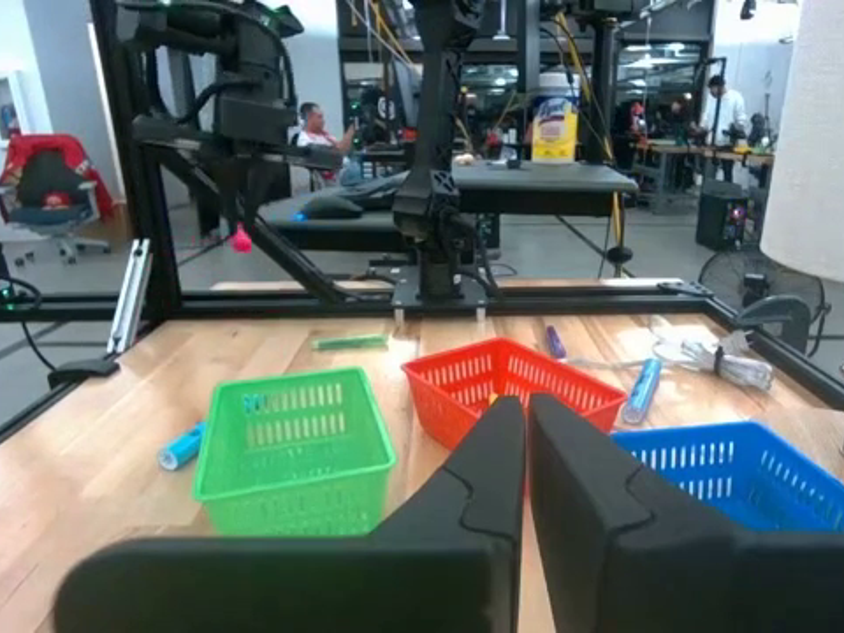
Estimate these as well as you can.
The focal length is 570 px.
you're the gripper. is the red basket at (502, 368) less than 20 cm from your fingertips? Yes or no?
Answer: No.
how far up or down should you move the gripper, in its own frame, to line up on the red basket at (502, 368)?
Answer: Down: 16.8 cm.
